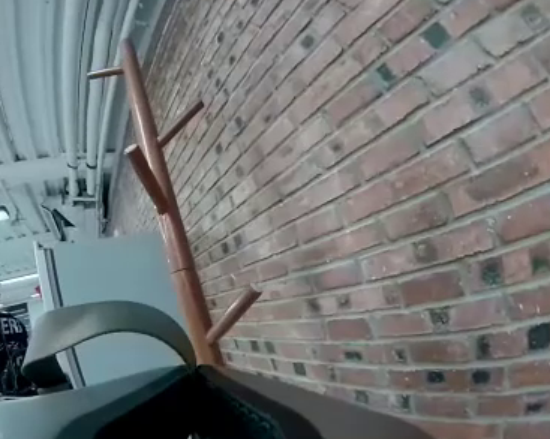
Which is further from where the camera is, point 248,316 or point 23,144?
point 23,144

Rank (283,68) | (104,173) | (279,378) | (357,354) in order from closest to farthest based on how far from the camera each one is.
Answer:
(357,354), (283,68), (279,378), (104,173)

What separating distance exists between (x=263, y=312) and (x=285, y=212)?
12.19 inches

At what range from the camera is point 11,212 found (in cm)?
138.4

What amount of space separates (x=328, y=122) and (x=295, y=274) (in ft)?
1.133

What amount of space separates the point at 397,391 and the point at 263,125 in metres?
0.674

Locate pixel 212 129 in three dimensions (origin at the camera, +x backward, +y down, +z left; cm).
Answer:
(-72.1, -30.3, 19.3)

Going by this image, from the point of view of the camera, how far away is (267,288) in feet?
2.061

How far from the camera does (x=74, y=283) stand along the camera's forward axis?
515mm

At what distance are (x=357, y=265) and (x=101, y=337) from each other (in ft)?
2.480

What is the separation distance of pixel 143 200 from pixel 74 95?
80.4 cm

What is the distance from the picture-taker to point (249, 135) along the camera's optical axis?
2.020 feet

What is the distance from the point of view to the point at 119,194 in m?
1.843

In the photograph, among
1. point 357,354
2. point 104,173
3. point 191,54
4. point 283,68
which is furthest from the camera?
point 104,173

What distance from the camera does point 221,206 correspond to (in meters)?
0.739

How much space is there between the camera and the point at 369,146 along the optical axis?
0.420m

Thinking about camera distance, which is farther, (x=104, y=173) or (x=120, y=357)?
(x=104, y=173)

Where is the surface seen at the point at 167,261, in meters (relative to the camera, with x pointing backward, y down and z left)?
(-0.796, 0.157, 0.415)

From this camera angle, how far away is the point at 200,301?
237 mm

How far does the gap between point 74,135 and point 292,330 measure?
1817 mm

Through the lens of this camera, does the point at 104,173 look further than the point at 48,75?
Yes

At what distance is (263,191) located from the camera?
606 millimetres

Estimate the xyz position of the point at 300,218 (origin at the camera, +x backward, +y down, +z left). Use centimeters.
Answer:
(-53.8, -0.4, -5.8)
